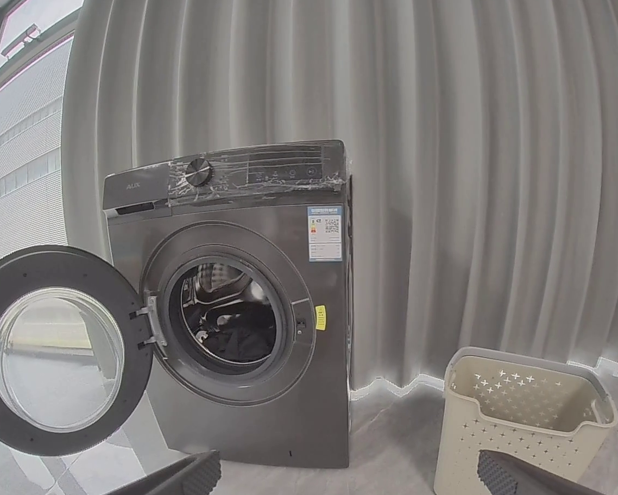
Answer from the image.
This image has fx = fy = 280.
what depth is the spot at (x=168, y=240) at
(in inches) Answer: The camera is 24.7 in from the spot at (x=168, y=240).
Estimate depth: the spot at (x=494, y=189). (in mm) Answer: Close to 913 mm.
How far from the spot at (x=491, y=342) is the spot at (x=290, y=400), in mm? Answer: I get 853 mm.
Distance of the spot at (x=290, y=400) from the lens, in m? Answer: 0.621 m or so.
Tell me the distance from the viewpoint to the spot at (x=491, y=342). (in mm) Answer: That's 948 mm.
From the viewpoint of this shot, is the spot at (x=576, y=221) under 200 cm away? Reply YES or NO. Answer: YES
